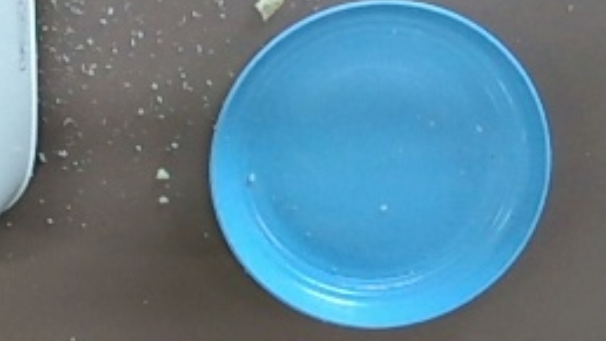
> How far away does the blue plate sit from the point where this was shot, in cm? Leave out the unit.
54.3
> Any idea how wide the blue plate is, in cm? Leave out the unit.
19.5
